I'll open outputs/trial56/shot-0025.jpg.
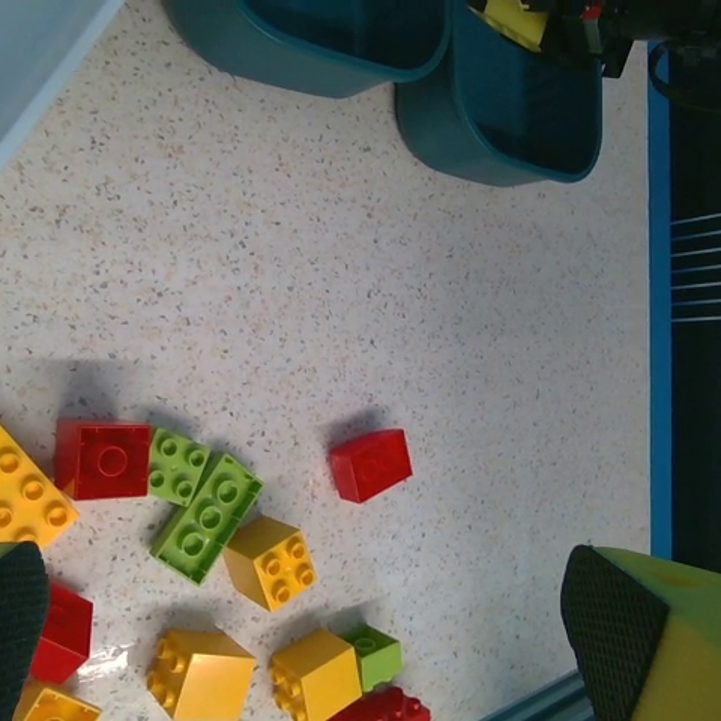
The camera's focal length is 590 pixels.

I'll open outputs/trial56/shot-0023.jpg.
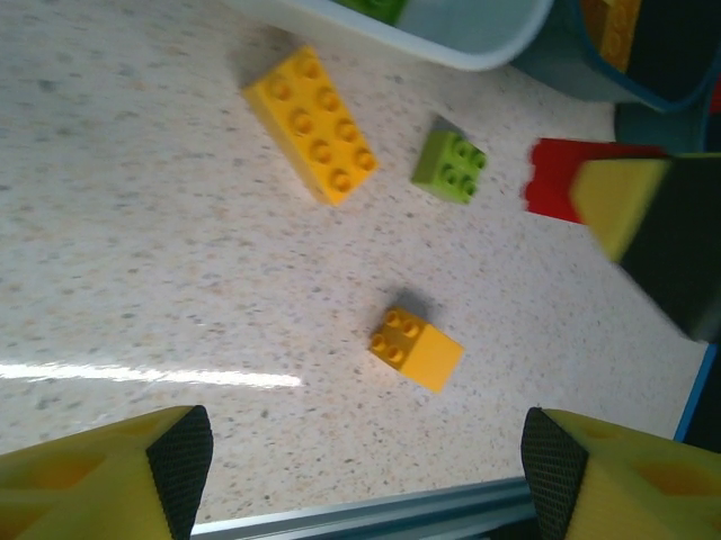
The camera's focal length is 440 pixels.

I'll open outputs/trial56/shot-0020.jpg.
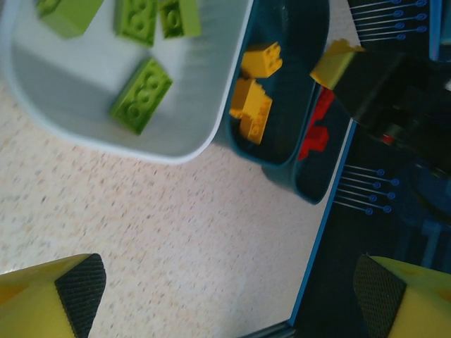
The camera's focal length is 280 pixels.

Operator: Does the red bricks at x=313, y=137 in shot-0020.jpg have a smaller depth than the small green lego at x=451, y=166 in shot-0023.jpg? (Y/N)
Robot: N
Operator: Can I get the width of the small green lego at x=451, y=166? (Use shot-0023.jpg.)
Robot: 3.5 centimeters
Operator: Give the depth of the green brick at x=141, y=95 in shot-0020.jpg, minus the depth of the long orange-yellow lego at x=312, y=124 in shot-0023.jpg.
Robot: 5.6 centimeters
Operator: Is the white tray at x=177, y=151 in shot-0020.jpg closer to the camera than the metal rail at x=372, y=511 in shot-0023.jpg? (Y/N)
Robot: Y
